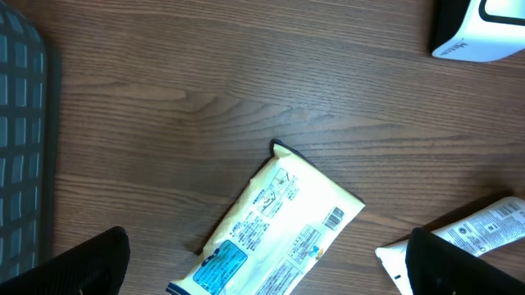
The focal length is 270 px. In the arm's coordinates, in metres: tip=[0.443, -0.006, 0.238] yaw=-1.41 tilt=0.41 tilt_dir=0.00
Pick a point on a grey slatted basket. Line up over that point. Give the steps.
Grey slatted basket: pixel (29, 58)
Where the gripper would land: (249, 164)
Gap right in the picture ≈ -0.213 m
Gap up in the picture ≈ 0.109 m
Picture right, in the arm's axes = (cos(yaw), sin(yaw)) = (cos(-1.41), sin(-1.41)) = (0.160, -0.987)
Picture up, in the arm's axes = (-sin(yaw), cos(yaw)) = (0.987, 0.160)
Move = gap right * picture right + gap up * picture up = -0.213 * (0.160, -0.987) + 0.109 * (0.987, 0.160) = (0.074, 0.228) m
Target = tip + move = (0.443, -0.006) + (0.074, 0.228) = (0.517, 0.222) m
Distance to move = sqrt(0.074^2 + 0.228^2) = 0.240 m
Already lined up (within 0.02 m)? 0.240 >= 0.02, so no
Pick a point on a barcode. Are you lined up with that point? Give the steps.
Barcode: pixel (334, 220)
Where the gripper would land: (249, 164)
Gap right in the picture ≈ 0.099 m
Gap up in the picture ≈ -0.061 m
Picture right, in the arm's axes = (cos(yaw), sin(yaw)) = (cos(-1.41), sin(-1.41)) = (0.160, -0.987)
Picture up, in the arm's axes = (-sin(yaw), cos(yaw)) = (0.987, 0.160)
Move = gap right * picture right + gap up * picture up = 0.099 * (0.160, -0.987) + (-0.061) * (0.987, 0.160) = (-0.044, -0.107) m
Target = tip + move = (0.443, -0.006) + (-0.044, -0.107) = (0.399, -0.113) m
Distance to move = sqrt((-0.044)^2 + (-0.107)^2) = 0.116 m
Lined up (within 0.02 m)? 0.116 >= 0.02, so no
